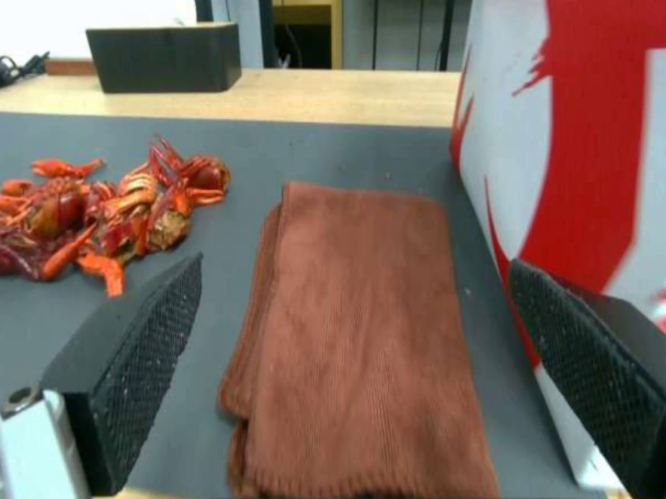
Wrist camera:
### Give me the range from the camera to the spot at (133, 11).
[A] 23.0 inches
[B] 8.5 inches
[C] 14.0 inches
[A] 23.0 inches

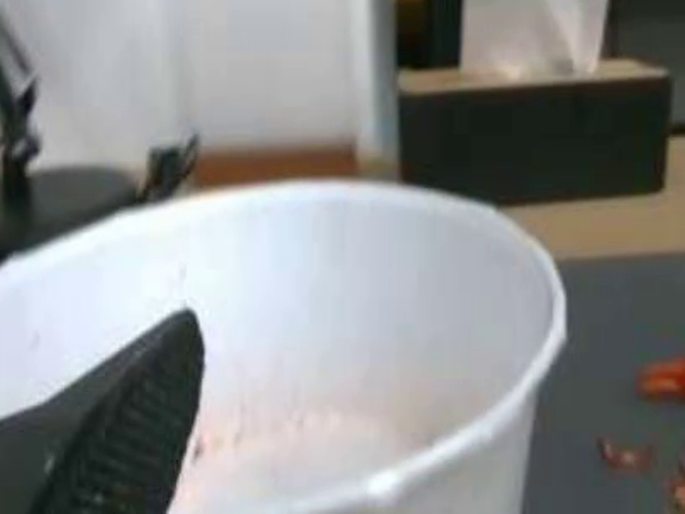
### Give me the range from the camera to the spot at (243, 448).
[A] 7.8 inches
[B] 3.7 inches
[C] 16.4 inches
[C] 16.4 inches

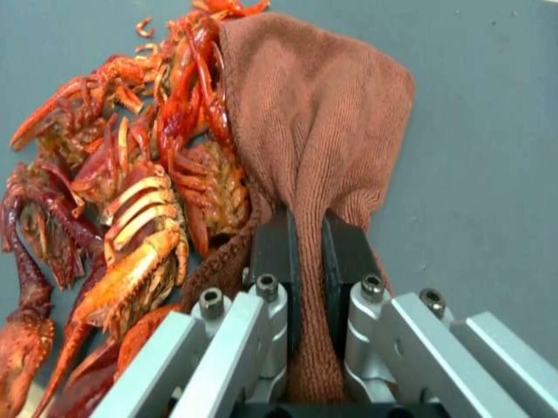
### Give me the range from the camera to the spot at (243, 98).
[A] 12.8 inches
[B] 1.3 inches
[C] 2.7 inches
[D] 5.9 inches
[D] 5.9 inches

